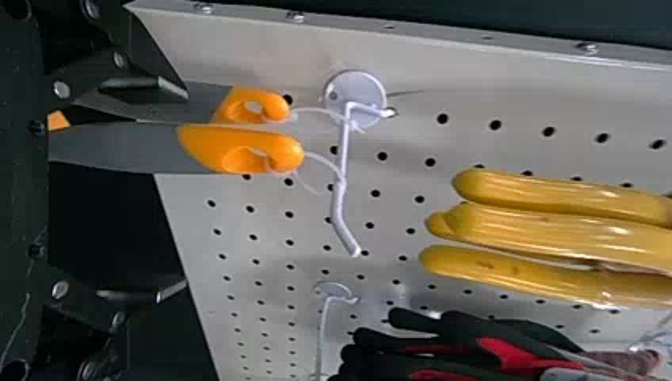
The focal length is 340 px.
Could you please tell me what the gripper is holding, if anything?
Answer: The gripper does not appear to be holding anything.
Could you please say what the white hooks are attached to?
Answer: A light-coloured pegboard
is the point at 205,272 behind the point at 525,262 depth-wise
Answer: yes
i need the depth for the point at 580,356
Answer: The depth is 239 mm.
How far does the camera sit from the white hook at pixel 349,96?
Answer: The depth is 185 mm.
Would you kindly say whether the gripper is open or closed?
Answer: The gripper appears to be open.
